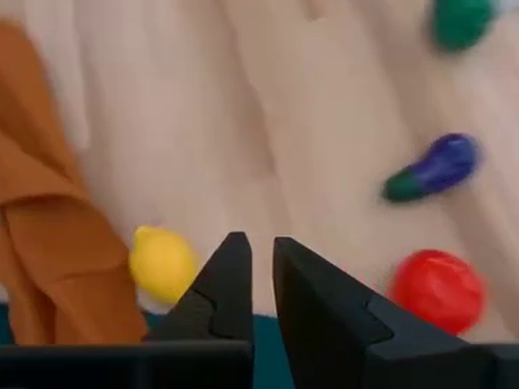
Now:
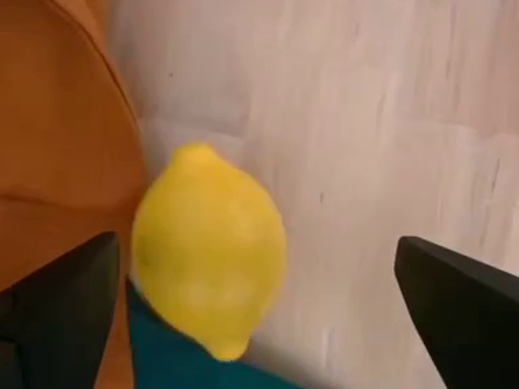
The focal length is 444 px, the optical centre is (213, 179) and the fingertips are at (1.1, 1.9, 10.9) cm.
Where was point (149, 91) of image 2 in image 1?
[118, 222]
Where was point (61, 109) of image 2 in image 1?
[86, 236]
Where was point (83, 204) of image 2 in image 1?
[107, 269]
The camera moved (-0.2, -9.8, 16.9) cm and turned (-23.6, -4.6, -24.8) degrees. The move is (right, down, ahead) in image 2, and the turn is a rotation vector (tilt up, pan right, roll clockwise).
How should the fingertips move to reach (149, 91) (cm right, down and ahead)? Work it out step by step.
Match in image 1: (118, 222)
Lens distortion: small
Corrected for the turn = (118, 222) rotated by (23.6, 4.6, 24.8) degrees = (180, 1)
Disparity in y = 1 − 91 = -90 px
Pixels from centre = 1 − 179 = -178 px
Depth = (focal length × move down − pixels from centre × move ahead) / disparity = (444 × (-9.8) − (-178) × 16.9) / (-90) = (-4351.2 − (-3008.2)) / (-90) = -1343 / (-90) = 14.9 cm
Right of the camera = (x − centre x) × depth / focal length = (149 − 213) × 14.9 / 444 = -2.1 cm
Down from the camera = (y − centre y) × depth / focal length = (91 − 179) × 14.9 / 444 = -3.0 cm
From the fingertips = (right, down, depth) − fingertips = (-2.1, -3.0, 14.9) − (1.1, 1.9, 10.9) = (-3.2, -4.9, 4.0) cm
Between the fingers? no
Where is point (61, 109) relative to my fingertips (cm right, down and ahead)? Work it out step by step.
Match in image 1: (86, 236)
Lens distortion: small
Corrected for the turn = (86, 236) rotated by (23.6, 4.6, 24.8) degrees = (145, 1)
Disparity in y = 1 − 109 = -108 px
Pixels from centre = 1 − 179 = -178 px
Depth = (focal length × move down − pixels from centre × move ahead) / disparity = (444 × (-9.8) − (-178) × 16.9) / (-108) = (-4351.2 − (-3008.2)) / (-108) = -1343 / (-108) = 12.4 cm
Right of the camera = (x − centre x) × depth / focal length = (61 − 213) × 12.4 / 444 = -4.2 cm
Down from the camera = (y − centre y) × depth / focal length = (109 − 179) × 12.4 / 444 = -2.0 cm
From the fingertips = (right, down, depth) − fingertips = (-4.2, -2.0, 12.4) − (1.1, 1.9, 10.9) = (-5.3, -3.9, 1.5) cm
Between the fingers? no
